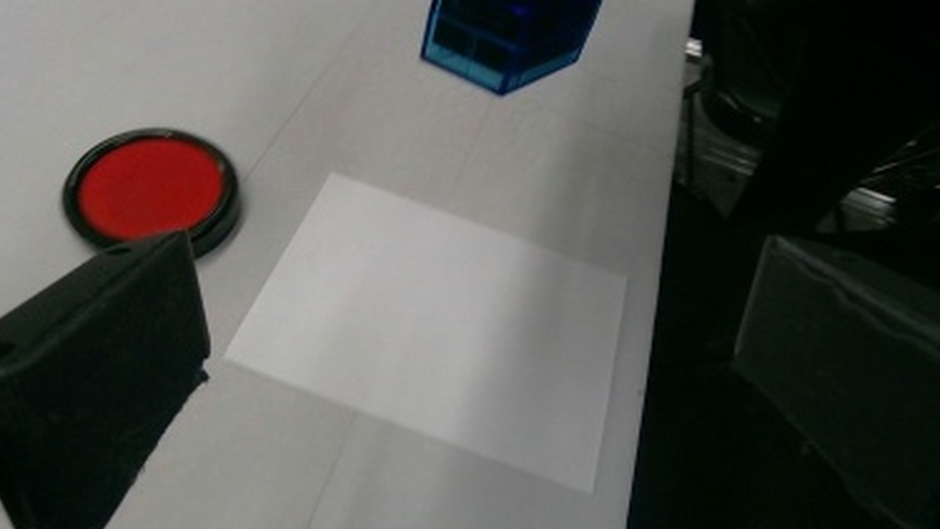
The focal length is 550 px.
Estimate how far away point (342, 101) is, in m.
0.288
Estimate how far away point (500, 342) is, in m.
0.231
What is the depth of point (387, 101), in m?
0.293
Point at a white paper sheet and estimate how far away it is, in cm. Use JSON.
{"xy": [437, 324], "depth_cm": 23.0}
